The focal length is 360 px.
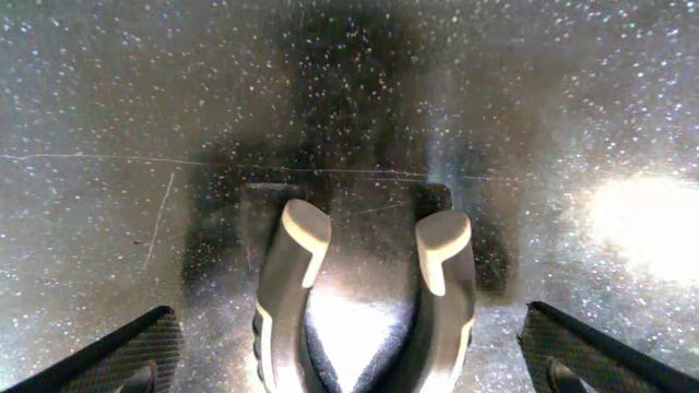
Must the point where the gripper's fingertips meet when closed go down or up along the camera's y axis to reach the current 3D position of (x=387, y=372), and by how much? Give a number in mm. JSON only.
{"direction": "down", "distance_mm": 22}

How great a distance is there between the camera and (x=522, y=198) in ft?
0.310

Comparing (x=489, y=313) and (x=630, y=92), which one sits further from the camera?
(x=489, y=313)

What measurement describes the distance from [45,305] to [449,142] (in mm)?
125

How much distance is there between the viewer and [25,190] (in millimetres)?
90

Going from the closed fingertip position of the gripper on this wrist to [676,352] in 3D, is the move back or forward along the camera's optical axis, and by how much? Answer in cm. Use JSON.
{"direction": "forward", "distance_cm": 2.1}

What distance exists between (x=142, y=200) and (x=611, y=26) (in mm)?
120

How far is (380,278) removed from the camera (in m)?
0.103

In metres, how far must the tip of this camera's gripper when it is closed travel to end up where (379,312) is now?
0.015

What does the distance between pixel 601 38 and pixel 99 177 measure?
12.5 centimetres

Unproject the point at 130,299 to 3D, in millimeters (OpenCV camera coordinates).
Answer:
(-63, 31, 105)

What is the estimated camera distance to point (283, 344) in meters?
0.090

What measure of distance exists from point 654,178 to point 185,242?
0.128 m

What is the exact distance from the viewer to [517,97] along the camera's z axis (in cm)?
8.5

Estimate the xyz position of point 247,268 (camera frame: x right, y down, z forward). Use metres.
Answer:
(-0.027, 0.020, 0.100)

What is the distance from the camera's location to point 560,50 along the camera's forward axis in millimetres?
81

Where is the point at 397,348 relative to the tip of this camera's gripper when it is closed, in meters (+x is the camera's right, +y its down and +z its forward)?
(0.017, 0.012, 0.016)

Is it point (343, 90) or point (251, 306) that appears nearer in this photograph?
point (343, 90)

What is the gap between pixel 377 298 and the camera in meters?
0.105

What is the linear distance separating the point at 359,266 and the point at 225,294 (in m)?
0.040

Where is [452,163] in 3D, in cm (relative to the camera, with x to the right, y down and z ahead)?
(2.8, -0.9, 9.0)

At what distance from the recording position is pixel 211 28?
0.077 meters

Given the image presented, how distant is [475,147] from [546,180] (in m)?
0.022

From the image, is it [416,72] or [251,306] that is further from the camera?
[251,306]

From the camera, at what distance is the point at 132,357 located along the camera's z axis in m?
0.081
